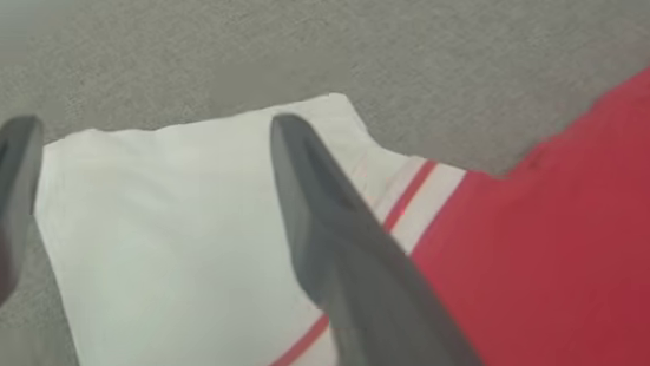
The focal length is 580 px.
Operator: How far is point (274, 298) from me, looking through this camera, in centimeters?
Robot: approx. 21.1 centimeters
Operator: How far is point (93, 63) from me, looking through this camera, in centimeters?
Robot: approx. 26.2 centimeters
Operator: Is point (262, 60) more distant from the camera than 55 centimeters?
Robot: no
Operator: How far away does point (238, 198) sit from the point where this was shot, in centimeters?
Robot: approx. 22.8 centimeters
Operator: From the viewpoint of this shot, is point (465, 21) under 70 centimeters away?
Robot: yes
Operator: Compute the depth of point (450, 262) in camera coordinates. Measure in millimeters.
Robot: approx. 225 millimeters
